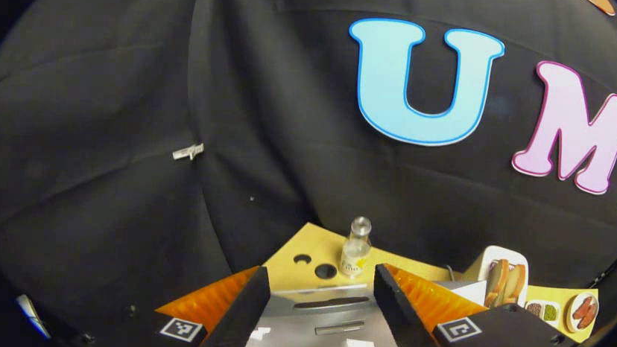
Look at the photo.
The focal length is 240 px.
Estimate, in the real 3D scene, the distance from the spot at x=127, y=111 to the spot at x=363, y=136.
630 mm
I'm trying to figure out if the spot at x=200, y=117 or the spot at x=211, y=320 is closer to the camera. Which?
the spot at x=211, y=320
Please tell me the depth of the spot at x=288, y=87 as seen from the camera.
536 mm
